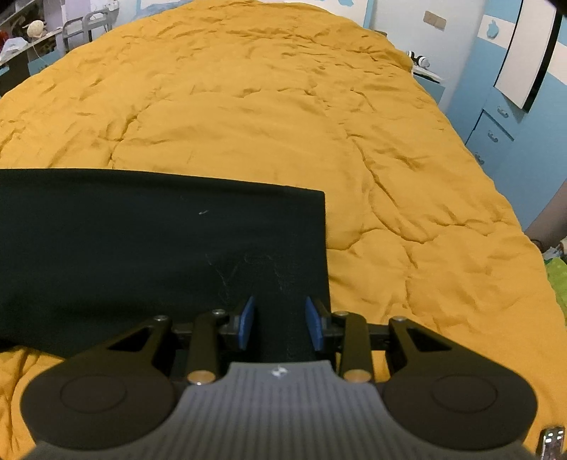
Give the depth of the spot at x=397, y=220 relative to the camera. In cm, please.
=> ~26 centimetres
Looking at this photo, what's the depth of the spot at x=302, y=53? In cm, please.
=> ~72 centimetres
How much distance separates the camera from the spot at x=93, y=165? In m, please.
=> ~0.28 metres
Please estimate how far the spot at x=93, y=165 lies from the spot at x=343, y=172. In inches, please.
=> ~13 inches
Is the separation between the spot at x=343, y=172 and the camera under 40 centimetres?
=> yes
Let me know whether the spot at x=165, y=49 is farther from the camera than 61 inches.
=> no
